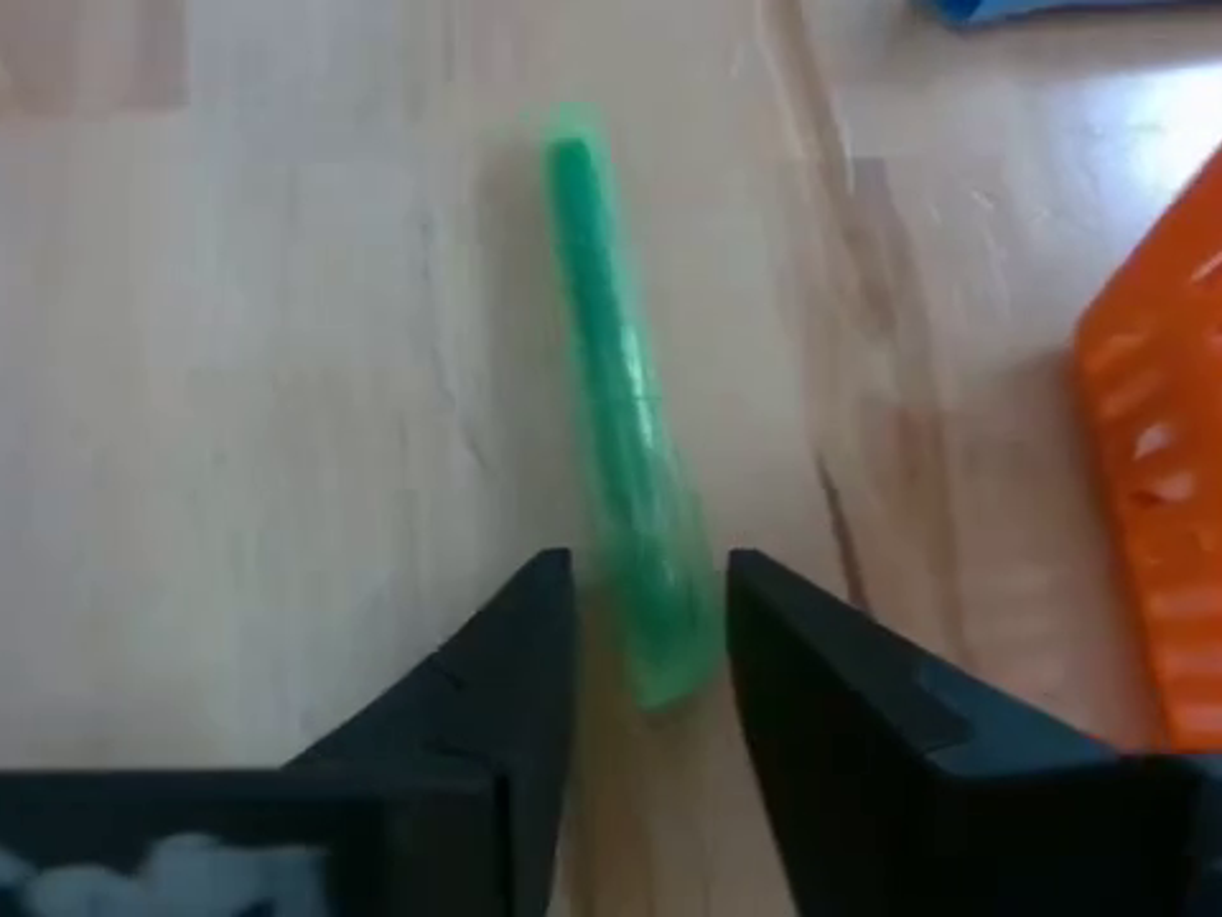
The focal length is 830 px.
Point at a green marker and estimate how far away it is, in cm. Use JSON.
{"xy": [617, 408], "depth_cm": 11.8}
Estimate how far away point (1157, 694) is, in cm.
11.4
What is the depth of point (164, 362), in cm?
11.5
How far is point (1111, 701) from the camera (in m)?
0.115
